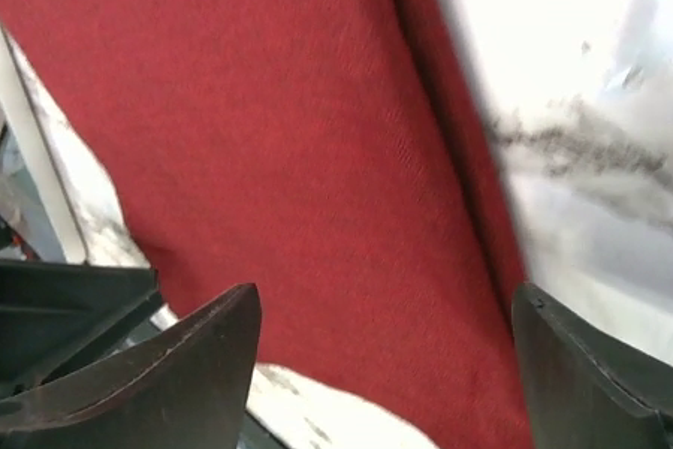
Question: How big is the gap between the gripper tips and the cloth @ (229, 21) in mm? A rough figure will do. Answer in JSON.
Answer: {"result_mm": 108}

